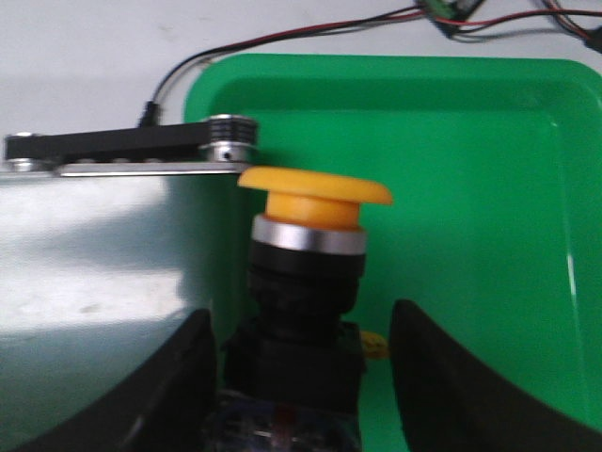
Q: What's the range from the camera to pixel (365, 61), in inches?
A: 10.4
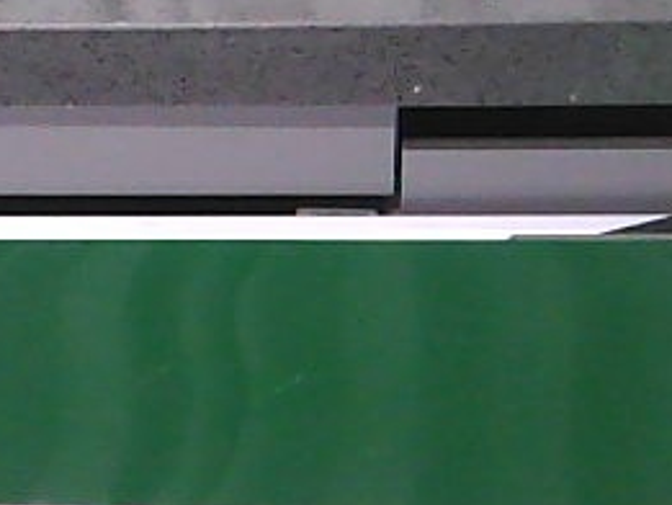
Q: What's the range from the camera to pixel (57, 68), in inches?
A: 22.3
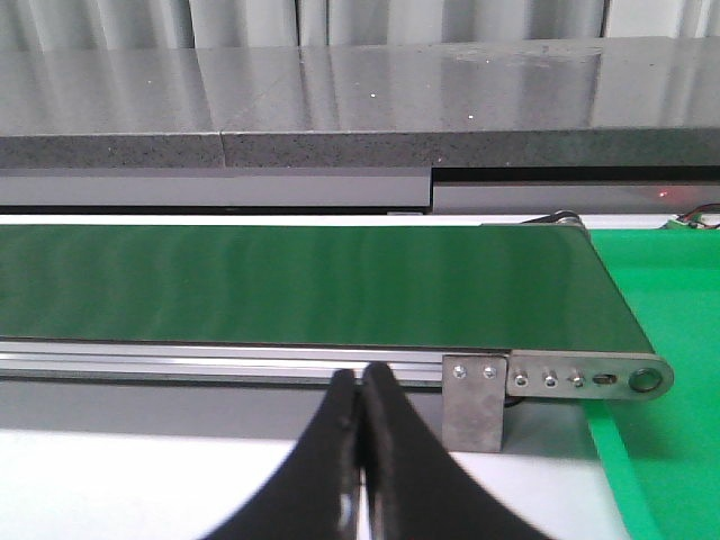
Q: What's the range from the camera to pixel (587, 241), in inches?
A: 15.3
